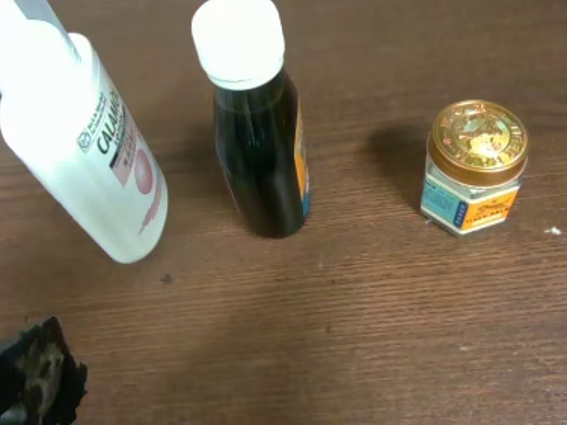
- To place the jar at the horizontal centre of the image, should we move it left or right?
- left
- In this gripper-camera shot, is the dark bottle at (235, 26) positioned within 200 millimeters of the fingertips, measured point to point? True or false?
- true
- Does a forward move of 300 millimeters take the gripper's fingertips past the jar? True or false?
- true
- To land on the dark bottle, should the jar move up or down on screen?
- up
